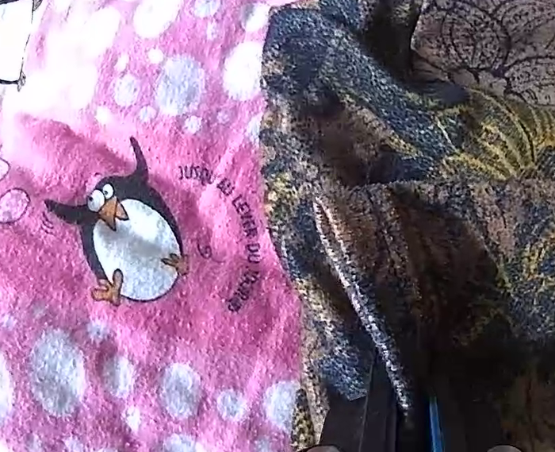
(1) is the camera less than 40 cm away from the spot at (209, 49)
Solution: Yes.
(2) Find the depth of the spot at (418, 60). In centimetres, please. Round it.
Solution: The spot at (418, 60) sits 15 cm from the camera.
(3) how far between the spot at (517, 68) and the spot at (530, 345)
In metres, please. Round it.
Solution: Going straight from the spot at (517, 68) to the spot at (530, 345) covers 0.10 m.
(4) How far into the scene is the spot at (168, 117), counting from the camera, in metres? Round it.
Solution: The depth of the spot at (168, 117) is 0.17 m.
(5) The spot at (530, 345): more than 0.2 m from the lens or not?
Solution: No.
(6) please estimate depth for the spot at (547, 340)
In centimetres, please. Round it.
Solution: The spot at (547, 340) lies at roughly 12 cm from the camera.
